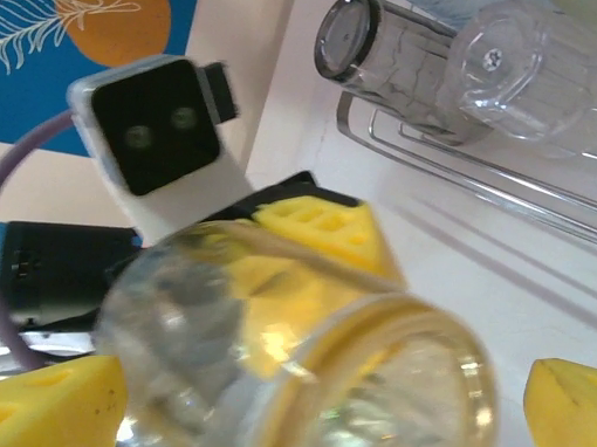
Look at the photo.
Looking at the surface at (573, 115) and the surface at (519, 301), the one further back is the surface at (519, 301).
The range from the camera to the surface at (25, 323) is 22.3 centimeters.
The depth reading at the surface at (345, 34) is 29.7 centimeters.
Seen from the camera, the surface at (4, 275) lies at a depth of 21.4 centimeters.
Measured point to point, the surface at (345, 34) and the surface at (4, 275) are 23.6 centimeters apart.
